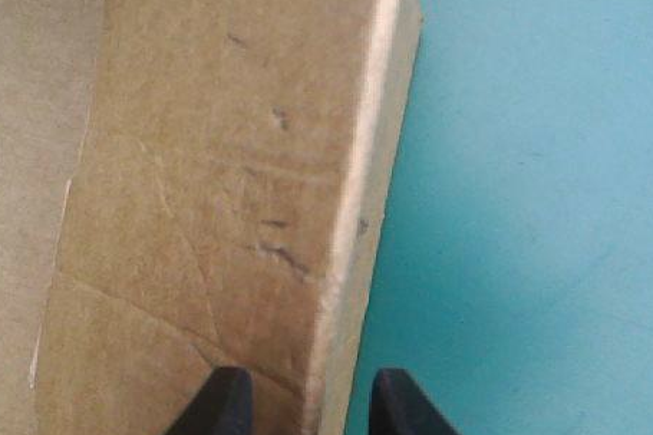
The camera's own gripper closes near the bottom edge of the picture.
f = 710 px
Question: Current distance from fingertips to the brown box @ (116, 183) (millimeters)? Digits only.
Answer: 84

